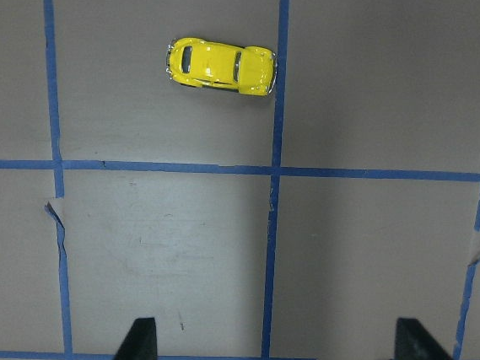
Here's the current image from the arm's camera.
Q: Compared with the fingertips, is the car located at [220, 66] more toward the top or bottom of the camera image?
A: The car located at [220, 66] is nearer the top of the camera image than the fingertips.
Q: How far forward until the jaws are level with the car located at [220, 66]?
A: Roughly 24.4 cm ahead of the tips.
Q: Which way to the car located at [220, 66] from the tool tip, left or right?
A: I'd say left.
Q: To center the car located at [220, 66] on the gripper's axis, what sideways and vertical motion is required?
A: Shift 3.6 cm left and 15.1 cm up.
